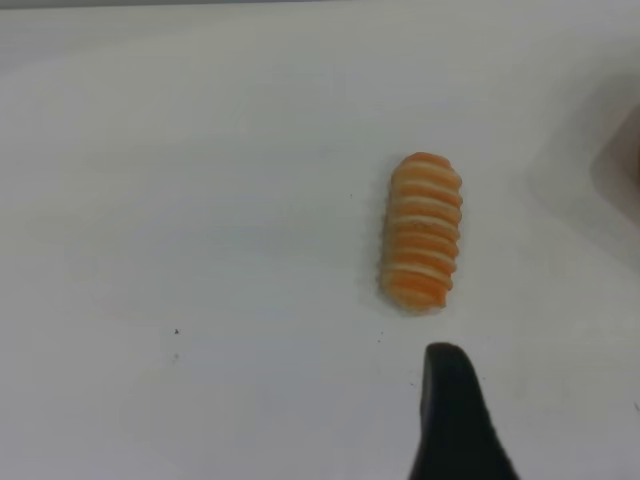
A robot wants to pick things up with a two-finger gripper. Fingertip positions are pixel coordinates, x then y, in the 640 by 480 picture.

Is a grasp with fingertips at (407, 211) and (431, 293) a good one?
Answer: No

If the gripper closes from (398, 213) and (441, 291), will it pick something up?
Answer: No

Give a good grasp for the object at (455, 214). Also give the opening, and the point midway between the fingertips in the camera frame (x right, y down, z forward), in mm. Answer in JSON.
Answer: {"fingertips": [[373, 227], [468, 241]], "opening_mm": 85, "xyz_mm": [83, -12, 540]}

